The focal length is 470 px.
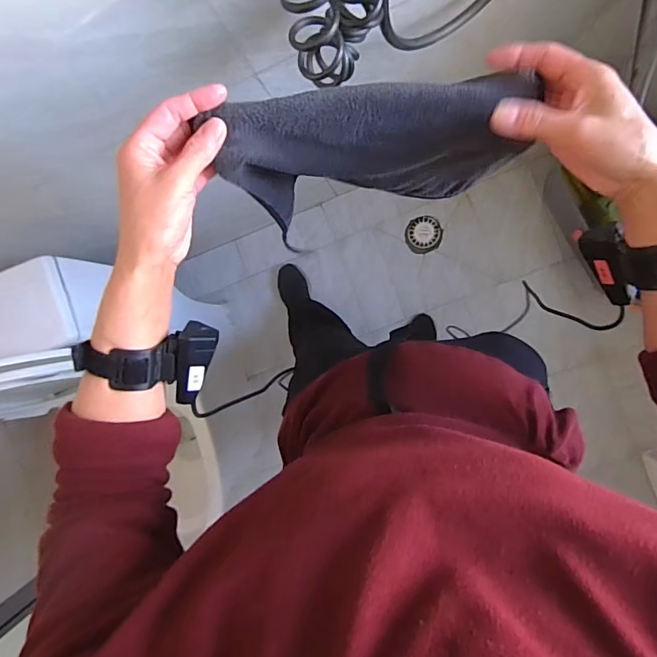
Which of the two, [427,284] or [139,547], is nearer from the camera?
[139,547]

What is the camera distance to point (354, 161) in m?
0.44

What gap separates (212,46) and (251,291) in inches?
36.11

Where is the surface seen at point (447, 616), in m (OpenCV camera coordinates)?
(0.050, 0.121, 0.196)

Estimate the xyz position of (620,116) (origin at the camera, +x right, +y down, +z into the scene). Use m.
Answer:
(0.207, -0.150, 0.331)

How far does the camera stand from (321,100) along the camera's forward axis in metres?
0.37

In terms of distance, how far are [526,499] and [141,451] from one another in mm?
295

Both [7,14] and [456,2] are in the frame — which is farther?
[456,2]

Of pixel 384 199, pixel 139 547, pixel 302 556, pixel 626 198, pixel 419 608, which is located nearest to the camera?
pixel 419 608

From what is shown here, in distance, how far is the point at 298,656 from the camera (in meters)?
0.20

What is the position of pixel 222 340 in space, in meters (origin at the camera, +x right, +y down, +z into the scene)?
(-0.338, 0.039, 1.489)

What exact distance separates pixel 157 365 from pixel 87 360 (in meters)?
0.05

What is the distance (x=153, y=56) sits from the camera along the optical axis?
52.9 centimetres

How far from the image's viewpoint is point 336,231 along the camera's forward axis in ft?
4.55

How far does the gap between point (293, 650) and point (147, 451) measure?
9.39 inches

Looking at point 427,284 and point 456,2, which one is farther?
point 427,284

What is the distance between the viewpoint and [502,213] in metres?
1.30

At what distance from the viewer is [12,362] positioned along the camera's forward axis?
68.9cm

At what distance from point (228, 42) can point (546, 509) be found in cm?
57.9

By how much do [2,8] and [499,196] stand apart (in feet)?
3.90

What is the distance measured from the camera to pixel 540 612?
201 millimetres

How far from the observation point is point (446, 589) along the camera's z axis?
0.684ft

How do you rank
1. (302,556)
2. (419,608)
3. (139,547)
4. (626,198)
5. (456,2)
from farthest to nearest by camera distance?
(456,2) → (626,198) → (139,547) → (302,556) → (419,608)
